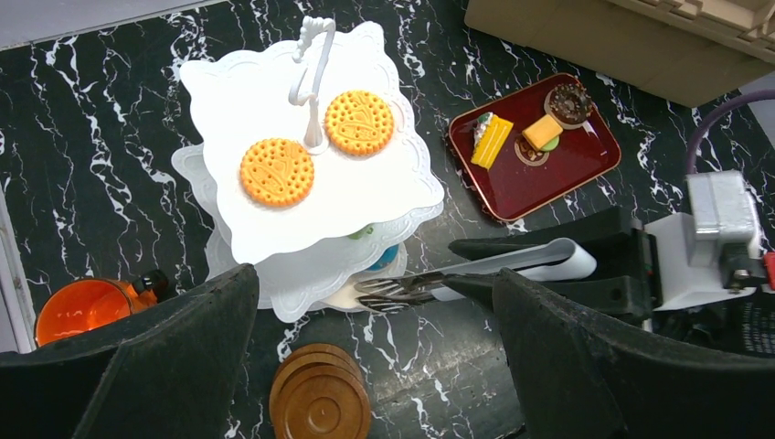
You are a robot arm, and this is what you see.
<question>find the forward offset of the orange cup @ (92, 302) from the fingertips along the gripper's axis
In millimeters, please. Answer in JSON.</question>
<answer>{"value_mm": 127}</answer>
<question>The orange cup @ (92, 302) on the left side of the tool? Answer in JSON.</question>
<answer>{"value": true}</answer>
